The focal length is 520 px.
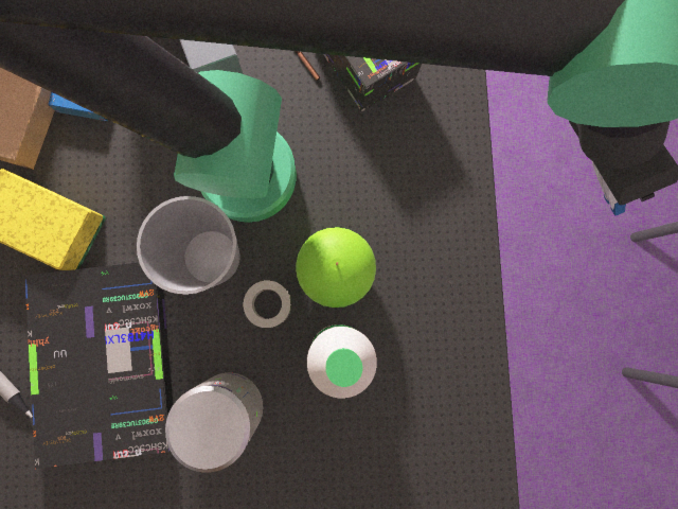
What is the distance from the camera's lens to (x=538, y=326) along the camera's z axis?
57.19 inches

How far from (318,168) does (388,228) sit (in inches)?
4.15

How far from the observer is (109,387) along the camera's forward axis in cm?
54.0

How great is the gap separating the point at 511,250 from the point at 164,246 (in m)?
1.156

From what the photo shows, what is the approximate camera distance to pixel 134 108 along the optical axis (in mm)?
346

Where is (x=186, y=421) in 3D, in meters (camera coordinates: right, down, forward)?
(-0.133, 0.146, 0.456)

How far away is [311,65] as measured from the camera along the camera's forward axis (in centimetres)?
61.1

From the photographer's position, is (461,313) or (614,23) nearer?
(614,23)

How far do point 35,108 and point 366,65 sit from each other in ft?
1.167

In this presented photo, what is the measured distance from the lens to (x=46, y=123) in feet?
1.919

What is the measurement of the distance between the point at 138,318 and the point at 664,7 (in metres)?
0.507

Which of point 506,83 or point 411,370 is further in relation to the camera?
point 506,83

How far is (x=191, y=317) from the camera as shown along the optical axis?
574mm

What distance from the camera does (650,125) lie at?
331mm

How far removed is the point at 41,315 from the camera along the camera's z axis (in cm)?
54.5

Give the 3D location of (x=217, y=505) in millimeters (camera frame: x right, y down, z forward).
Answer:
(-128, 265, 554)

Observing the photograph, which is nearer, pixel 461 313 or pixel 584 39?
pixel 584 39
